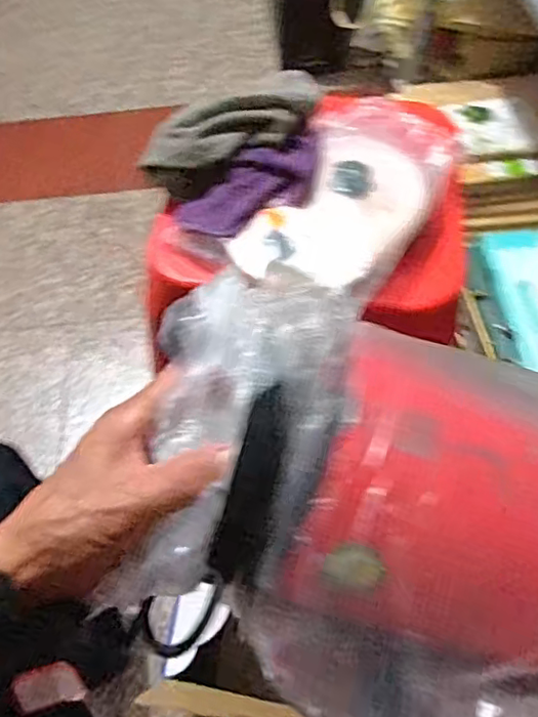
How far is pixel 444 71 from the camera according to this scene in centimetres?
128.2

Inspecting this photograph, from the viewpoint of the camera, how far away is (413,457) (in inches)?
11.85

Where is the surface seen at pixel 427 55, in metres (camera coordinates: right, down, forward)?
(0.329, -0.628, 1.239)

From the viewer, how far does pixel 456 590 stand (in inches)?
11.61

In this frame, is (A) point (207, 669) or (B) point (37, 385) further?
(B) point (37, 385)

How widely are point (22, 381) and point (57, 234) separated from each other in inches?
13.41

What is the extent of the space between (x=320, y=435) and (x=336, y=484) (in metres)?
0.023

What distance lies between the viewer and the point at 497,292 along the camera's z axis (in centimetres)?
104.4

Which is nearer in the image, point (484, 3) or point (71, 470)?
point (71, 470)

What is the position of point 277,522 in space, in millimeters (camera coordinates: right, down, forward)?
(3, 77, 301)

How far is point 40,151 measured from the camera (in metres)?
1.389

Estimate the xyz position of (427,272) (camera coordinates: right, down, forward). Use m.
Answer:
(0.142, -0.078, 0.558)

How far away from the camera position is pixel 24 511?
0.317 metres

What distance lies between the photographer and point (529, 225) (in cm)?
106.6

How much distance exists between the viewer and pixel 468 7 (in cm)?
113.0

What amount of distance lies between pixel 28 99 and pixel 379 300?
1.426m

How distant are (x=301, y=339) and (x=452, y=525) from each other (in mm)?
110

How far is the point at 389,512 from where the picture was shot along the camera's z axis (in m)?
0.291

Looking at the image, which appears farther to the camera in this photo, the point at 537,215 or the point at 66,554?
the point at 537,215

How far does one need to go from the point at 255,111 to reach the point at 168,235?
147 millimetres

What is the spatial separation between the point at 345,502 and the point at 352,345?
0.076 m

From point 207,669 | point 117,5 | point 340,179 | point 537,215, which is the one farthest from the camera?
point 117,5

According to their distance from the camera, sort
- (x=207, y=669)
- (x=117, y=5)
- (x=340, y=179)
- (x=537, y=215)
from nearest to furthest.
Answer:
(x=340, y=179)
(x=207, y=669)
(x=537, y=215)
(x=117, y=5)
